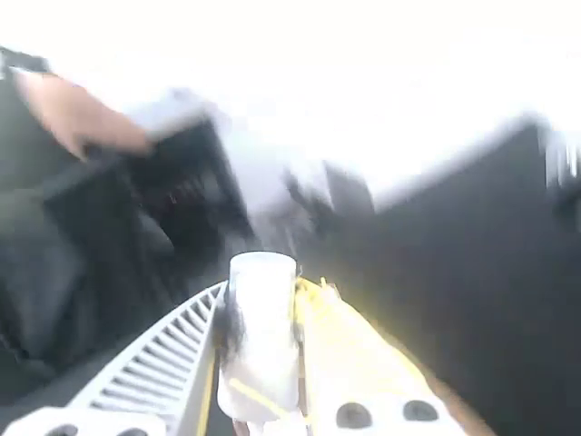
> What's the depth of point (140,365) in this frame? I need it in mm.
Estimated at 91 millimetres.
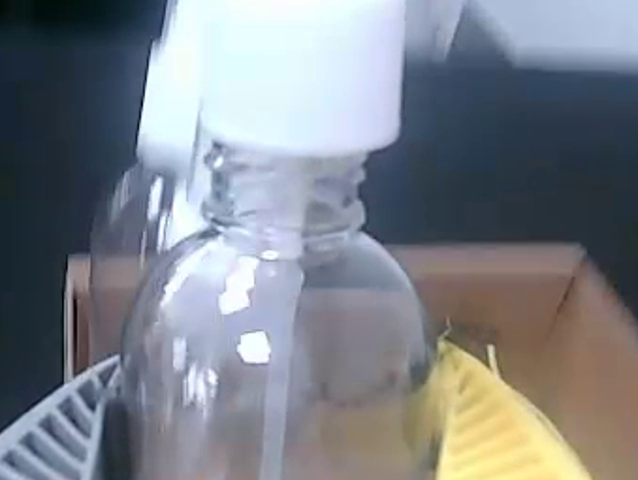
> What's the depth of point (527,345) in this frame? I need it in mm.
Estimated at 277 millimetres.
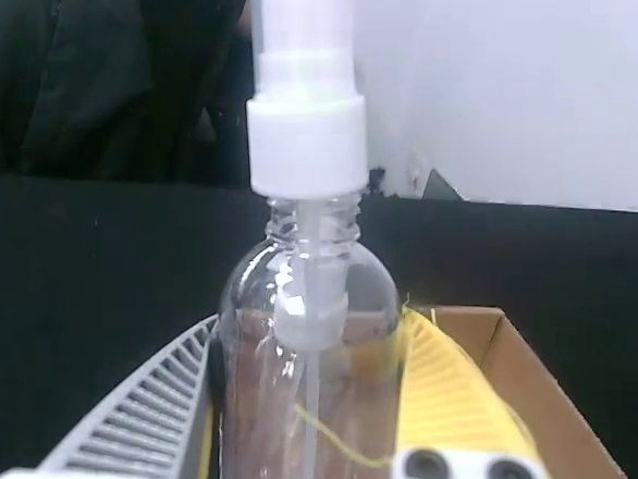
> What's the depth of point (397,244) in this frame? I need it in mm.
Estimated at 424 millimetres.
